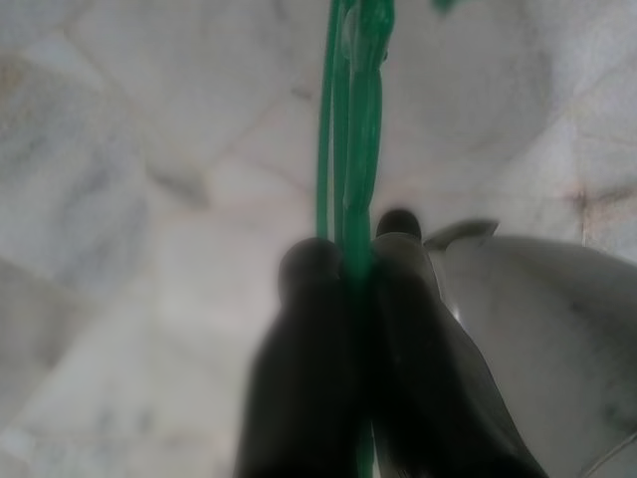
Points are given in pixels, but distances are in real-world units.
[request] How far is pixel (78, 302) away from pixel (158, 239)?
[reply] 0.180 m.
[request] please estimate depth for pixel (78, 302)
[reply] 0.665 m.
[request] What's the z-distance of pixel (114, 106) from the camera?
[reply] 0.627 m.
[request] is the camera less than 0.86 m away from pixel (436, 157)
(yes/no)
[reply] Yes.
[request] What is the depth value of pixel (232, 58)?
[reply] 0.608 m.
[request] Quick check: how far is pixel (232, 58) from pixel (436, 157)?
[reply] 0.347 m.
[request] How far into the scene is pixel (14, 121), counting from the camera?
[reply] 0.638 m.
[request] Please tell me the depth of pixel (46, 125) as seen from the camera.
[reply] 0.637 m.
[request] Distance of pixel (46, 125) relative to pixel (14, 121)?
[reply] 0.054 m.
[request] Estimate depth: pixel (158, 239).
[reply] 0.647 m.
